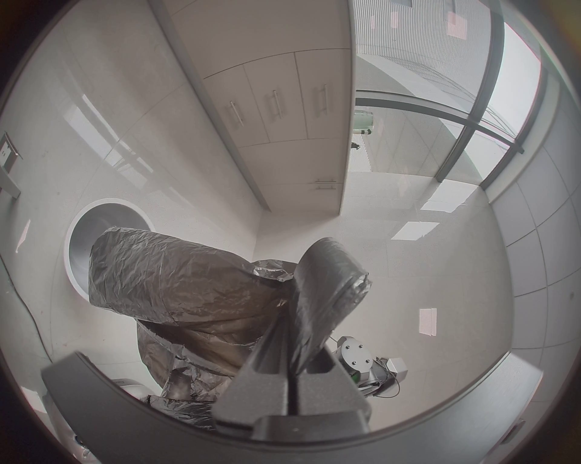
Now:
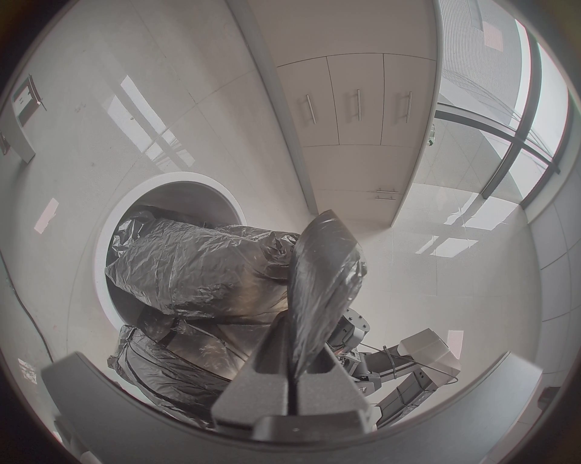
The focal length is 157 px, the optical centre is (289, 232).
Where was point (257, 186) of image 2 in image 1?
[193, 190]
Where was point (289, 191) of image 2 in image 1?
[233, 190]
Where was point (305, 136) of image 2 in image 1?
[238, 138]
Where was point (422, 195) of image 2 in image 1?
[373, 182]
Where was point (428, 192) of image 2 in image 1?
[379, 179]
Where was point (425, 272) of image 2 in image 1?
[375, 256]
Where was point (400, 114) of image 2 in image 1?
[320, 108]
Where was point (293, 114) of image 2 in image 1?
[224, 119]
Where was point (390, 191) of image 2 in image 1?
[329, 181]
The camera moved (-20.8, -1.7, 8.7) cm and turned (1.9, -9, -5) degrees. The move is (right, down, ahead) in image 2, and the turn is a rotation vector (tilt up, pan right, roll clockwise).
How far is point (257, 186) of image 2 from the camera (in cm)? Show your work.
In image 1: (193, 190)
Lens distortion: too large to triangulate
Estimated depth ≈ 70.0 cm
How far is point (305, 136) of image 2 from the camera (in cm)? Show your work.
In image 1: (238, 138)
Lens distortion: too large to triangulate
Estimated depth ≈ 78.2 cm
